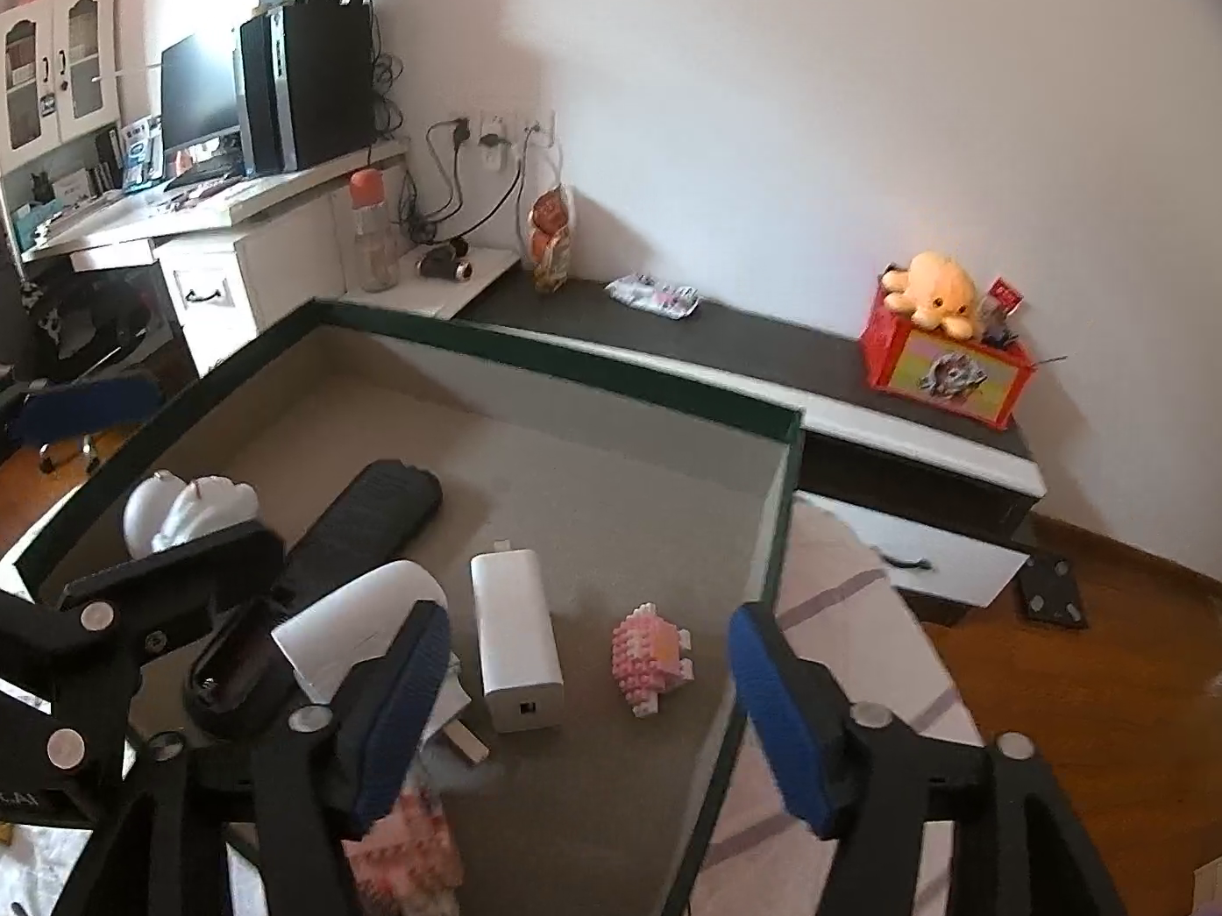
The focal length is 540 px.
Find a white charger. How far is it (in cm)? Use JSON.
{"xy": [520, 669], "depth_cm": 14.7}
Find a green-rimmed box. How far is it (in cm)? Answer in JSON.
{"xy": [651, 486], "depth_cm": 25.8}
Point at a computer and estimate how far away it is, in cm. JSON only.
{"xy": [194, 102], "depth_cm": 93.0}
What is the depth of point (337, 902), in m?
0.041
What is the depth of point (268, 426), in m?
0.273
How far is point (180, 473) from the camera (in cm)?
22.1
